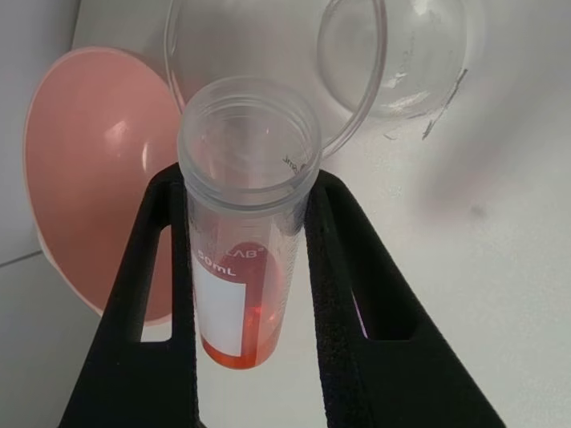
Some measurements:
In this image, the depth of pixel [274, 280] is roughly 13.7 cm.
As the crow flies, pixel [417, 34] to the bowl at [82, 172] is 21.1 cm.
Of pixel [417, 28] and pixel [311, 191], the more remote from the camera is pixel [417, 28].
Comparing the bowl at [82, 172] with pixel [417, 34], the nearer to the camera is pixel [417, 34].
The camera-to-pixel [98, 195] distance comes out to 32.4 cm.
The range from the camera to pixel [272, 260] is 12.8 cm.
